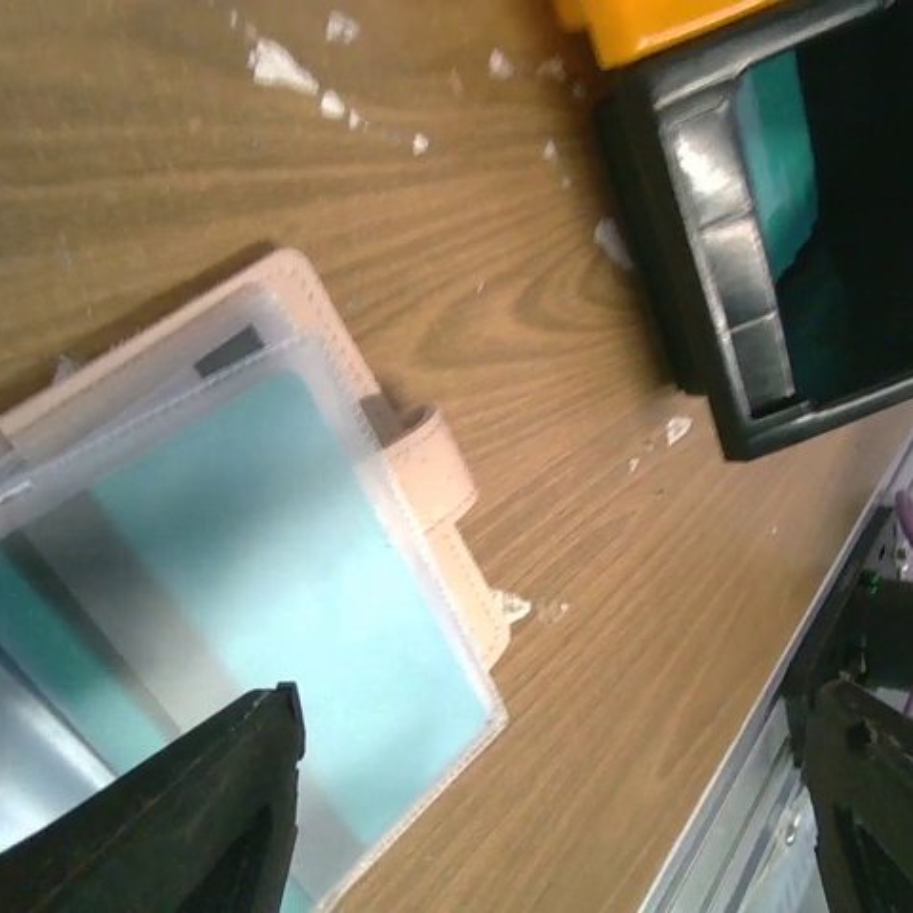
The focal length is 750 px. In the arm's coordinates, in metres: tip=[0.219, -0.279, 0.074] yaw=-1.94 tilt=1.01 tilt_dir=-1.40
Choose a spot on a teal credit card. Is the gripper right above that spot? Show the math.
Teal credit card: pixel (231, 562)
Going straight down, the gripper lands at: (299, 667)
Gap right in the image ≈ -0.012 m
Gap up in the image ≈ 0.019 m
Image right, in the arm's axes = (cos(yaw), sin(yaw)) = (cos(-1.94), sin(-1.94)) = (-0.361, -0.933)
Image up, in the arm's axes = (-sin(yaw), cos(yaw)) = (0.933, -0.361)
Move = gap right * image right + gap up * image up = -0.012 * (-0.361, -0.933) + 0.019 * (0.933, -0.361) = (0.022, 0.004) m
Target = tip + move = (0.219, -0.279) + (0.022, 0.004) = (0.241, -0.275) m
Distance to move = sqrt(0.022^2 + 0.004^2) = 0.022 m
Lined up (within 0.02 m)? 0.022 >= 0.02, so no
